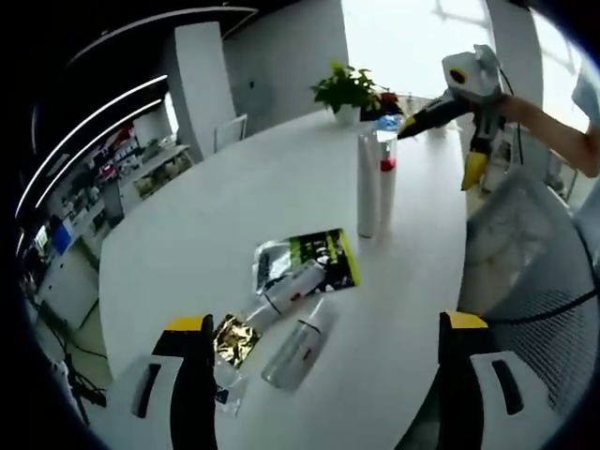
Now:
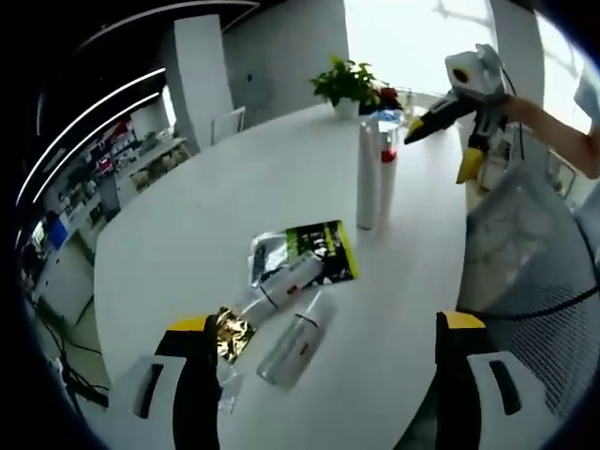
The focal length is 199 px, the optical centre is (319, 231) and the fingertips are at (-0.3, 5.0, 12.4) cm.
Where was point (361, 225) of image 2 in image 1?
[362, 234]
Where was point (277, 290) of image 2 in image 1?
[280, 297]
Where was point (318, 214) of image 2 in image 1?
[319, 222]
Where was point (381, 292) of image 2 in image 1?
[382, 298]
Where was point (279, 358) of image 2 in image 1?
[283, 362]
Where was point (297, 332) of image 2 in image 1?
[300, 338]
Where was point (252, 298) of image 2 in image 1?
[257, 305]
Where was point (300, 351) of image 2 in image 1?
[303, 356]
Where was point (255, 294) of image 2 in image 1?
[260, 302]
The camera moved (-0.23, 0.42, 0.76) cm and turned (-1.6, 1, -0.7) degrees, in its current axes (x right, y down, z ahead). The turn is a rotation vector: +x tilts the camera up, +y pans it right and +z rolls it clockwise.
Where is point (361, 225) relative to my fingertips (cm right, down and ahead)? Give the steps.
Same point in image 1: (362, 234)
Lens distortion: small
Corrected for the turn = (362, 234) rotated by (1.6, -1, 0.7) degrees = (358, 229)
Disparity in y = 229 − 225 = 4 px, too small to triangulate
Depth by eye ≈ 27.8 cm
Right of the camera = (x − centre x) × depth ÷ focal length = (361 − 319) × 27.8 ÷ 199 = 5.9 cm
Down from the camera = (y − centre y) × depth ÷ focal length = (225 − 231) × 27.8 ÷ 199 = -0.8 cm
Offset = (right, down, depth) − fingertips = (5.9, -0.8, 27.8) − (-0.3, 5.0, 12.4) = (6.2, -5.8, 15.4) cm
Between the fingers? no
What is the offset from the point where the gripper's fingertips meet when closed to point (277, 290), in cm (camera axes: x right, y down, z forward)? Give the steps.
Same point in image 1: (280, 297)
Lens distortion: small
Corrected for the turn = (280, 297) rotated by (1.6, -1, 0.7) degrees = (276, 291)
Disparity in x = 276 − 277 = -1 px, too small to triangulate
Depth by eye ≈ 22.8 cm
Right of the camera ≈ -5.1 cm
Down from the camera ≈ 7.1 cm
Offset = (right, down, depth) − fingertips = (-5.1, 7.1, 22.8) − (-0.3, 5.0, 12.4) = (-4.8, 2.1, 10.4) cm
Between the fingers? no
